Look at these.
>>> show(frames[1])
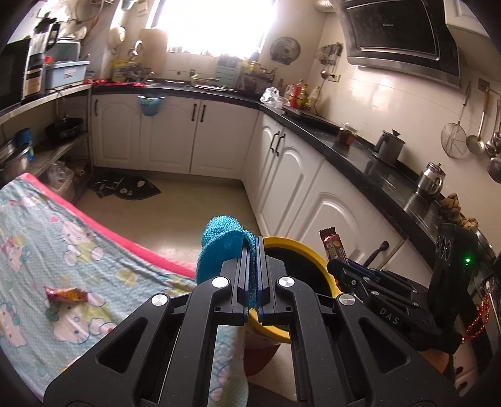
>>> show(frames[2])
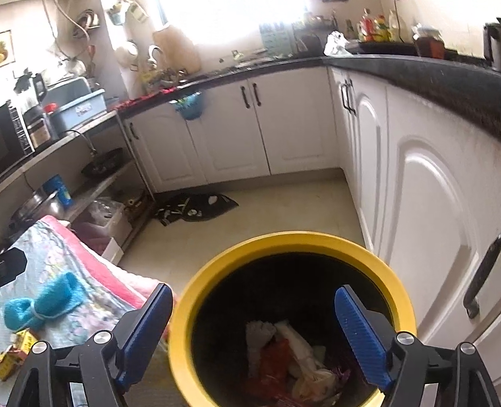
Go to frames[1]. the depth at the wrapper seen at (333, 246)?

0.201 m

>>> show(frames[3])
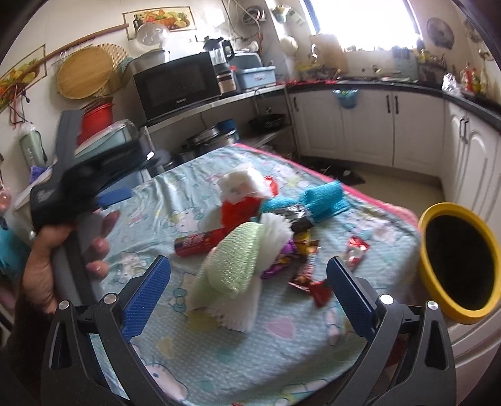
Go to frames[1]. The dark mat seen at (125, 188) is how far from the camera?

1.210 m

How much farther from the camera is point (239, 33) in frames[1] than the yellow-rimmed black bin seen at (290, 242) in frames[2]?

1.012 m

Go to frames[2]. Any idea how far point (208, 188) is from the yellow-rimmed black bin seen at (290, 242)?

1.318 m

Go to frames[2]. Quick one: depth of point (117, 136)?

1.430 m

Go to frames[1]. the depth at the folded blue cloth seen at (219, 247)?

0.108 m

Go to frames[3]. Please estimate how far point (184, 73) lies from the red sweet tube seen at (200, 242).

0.835 m

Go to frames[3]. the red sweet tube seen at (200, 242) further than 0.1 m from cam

yes

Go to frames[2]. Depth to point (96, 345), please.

0.058 m

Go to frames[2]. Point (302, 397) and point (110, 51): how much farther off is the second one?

1.047 m

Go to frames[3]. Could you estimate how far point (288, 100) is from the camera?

1.406 m

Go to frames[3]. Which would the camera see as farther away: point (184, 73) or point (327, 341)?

point (184, 73)

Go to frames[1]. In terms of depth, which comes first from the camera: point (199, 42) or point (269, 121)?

point (269, 121)

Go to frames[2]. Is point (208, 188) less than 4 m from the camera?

yes

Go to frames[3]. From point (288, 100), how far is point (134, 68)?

1.198 m

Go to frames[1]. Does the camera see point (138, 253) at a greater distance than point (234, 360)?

yes

